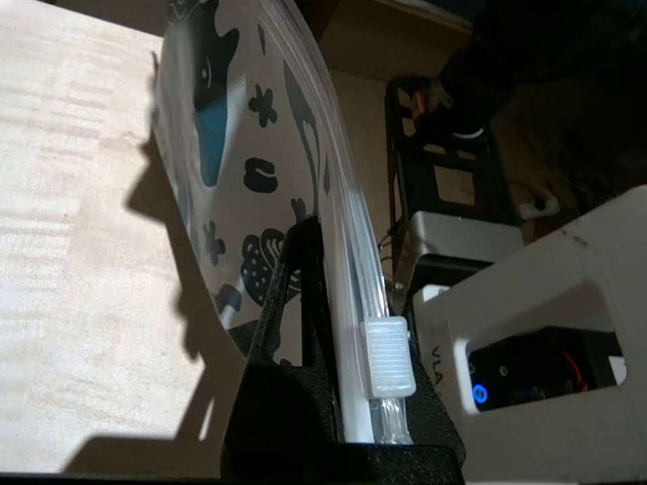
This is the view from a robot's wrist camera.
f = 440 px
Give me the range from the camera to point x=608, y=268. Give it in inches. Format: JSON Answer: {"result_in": 10.5}
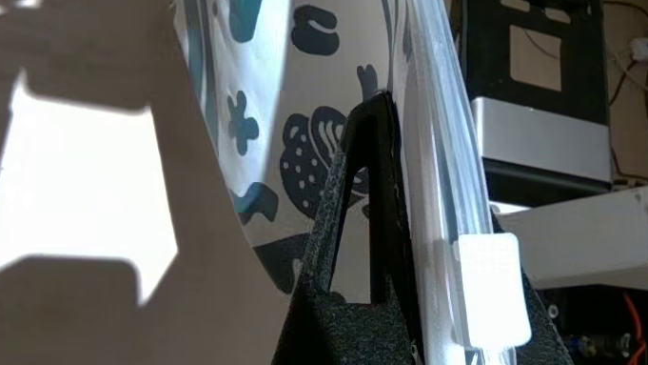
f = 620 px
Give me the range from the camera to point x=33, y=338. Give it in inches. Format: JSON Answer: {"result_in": 8.7}
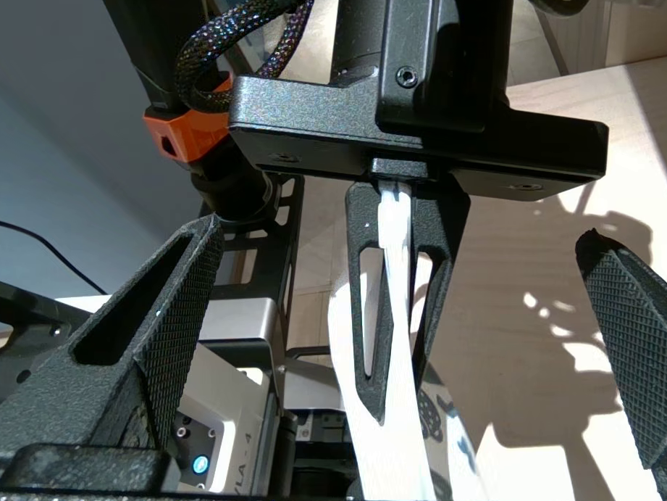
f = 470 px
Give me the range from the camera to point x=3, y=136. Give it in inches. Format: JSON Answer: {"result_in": 35.4}
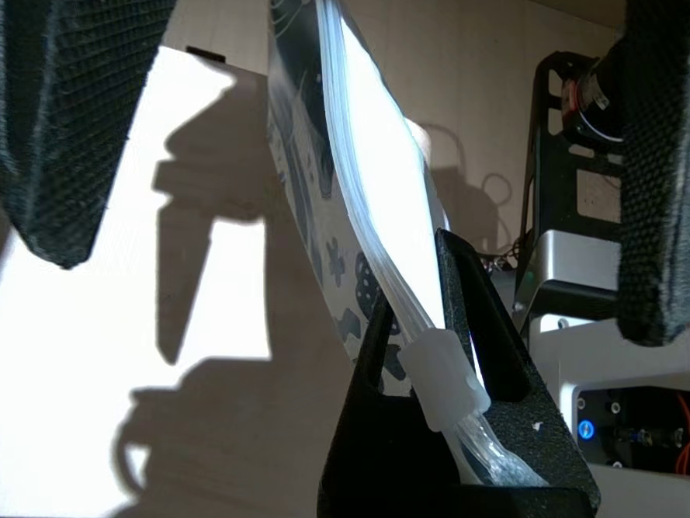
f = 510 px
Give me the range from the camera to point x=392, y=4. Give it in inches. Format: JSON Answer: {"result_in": 52.6}
